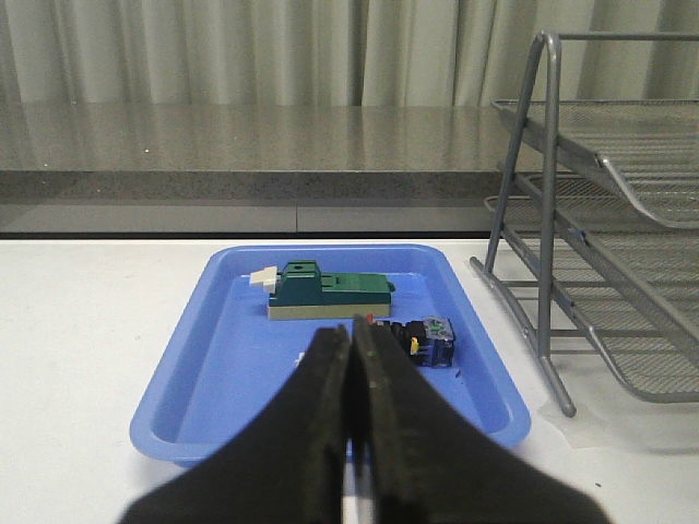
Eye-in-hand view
Q1. How much further away from here is pixel <367, 70> than pixel <410, 309>? A rough figure will do. Use a full sentence.
A1. The distance from the camera to pixel <367, 70> minus the distance to pixel <410, 309> comes out to 64 cm.

Q2. Checking: how far is pixel <225, 347> from my camera right now? A rough figure will do. Use a full sentence.
A2. The camera is separated from pixel <225, 347> by 48 cm.

Q3. Given pixel <494, 382> and pixel <475, 429>, return the one closer to the camera. Use a full sentence.
A3. Depth-wise, of pixel <494, 382> and pixel <475, 429>, the nearer is pixel <475, 429>.

Q4. If I'm looking through this camera, how far away is pixel <555, 210>? A rough figure will do. Use a full sentence.
A4. The distance from the camera to pixel <555, 210> is 43 cm.

Q5. What's the straight distance from pixel <555, 210> over to pixel <410, 309>? A rough figure will do. Use a full sentence.
A5. The distance from pixel <555, 210> to pixel <410, 309> is 19 cm.

Q6. What is the Euclidean distance between pixel <218, 432> and pixel <225, 347>? A rough figure will do. Use a full sentence.
A6. A straight line from pixel <218, 432> to pixel <225, 347> would be 11 cm long.

